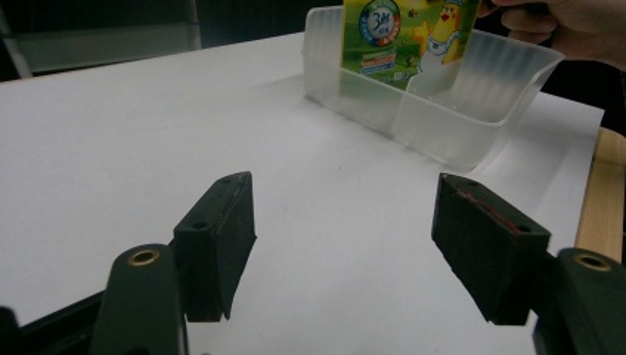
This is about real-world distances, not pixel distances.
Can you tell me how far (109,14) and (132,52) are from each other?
0.580ft

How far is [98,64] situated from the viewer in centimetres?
150.0

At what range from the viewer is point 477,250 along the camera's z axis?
80 millimetres

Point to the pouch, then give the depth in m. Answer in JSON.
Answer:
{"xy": [406, 37], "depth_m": 0.322}

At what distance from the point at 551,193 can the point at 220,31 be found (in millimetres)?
1828

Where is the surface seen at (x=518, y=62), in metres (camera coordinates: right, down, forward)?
(0.215, -0.120, 0.332)

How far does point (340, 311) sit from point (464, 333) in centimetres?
6.7

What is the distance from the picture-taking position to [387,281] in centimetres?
19.1

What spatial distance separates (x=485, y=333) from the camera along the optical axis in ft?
0.561

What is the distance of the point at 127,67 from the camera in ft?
1.328

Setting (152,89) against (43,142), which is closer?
(43,142)

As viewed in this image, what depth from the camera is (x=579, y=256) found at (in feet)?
0.214

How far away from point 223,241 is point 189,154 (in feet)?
0.706

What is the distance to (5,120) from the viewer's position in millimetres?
281

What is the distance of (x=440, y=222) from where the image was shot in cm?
10.0

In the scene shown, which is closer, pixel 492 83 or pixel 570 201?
pixel 570 201

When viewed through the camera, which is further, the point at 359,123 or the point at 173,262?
the point at 359,123

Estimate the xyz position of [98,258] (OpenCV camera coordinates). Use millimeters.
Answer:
(-124, 46, 183)

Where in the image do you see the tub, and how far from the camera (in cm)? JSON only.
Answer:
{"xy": [443, 111], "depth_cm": 27.0}
